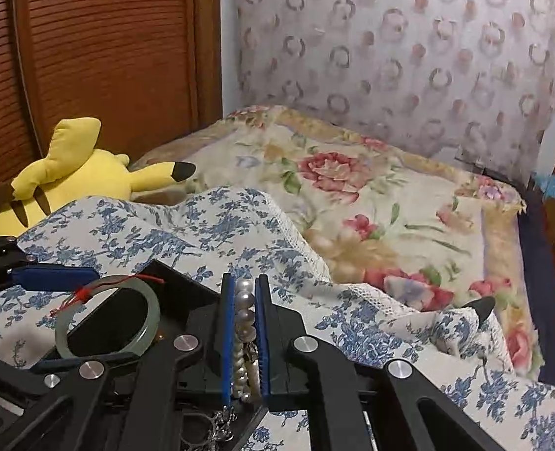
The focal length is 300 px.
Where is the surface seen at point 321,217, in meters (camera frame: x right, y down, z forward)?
(0.118, -0.020, 0.810)

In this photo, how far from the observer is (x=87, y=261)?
0.931 feet

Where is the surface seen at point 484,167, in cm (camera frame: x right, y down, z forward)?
(137.4, -35.3, 163.1)

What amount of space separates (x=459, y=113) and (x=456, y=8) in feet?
2.151

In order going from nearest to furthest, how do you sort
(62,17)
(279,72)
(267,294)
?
1. (267,294)
2. (62,17)
3. (279,72)

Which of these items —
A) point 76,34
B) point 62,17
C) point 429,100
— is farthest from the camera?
point 429,100

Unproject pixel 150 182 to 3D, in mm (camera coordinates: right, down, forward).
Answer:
(-290, -97, 648)

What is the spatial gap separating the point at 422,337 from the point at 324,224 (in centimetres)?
40.1

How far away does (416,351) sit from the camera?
22.4cm

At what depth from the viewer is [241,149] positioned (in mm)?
1064

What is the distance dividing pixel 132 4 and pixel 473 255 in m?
1.313

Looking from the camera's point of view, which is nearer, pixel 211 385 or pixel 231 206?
pixel 211 385

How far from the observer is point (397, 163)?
43.73 inches

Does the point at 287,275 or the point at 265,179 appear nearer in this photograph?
the point at 287,275

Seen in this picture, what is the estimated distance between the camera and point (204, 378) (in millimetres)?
70

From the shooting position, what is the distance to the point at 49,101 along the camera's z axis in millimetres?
622

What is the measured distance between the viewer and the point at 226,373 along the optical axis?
0.240 feet

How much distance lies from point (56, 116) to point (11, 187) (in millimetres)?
364

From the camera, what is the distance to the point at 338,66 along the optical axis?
1.735 metres

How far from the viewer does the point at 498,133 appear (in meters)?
1.468

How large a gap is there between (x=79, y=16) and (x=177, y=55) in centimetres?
48.0

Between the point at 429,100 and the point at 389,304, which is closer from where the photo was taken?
the point at 389,304

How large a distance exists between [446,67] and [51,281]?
6.500 ft
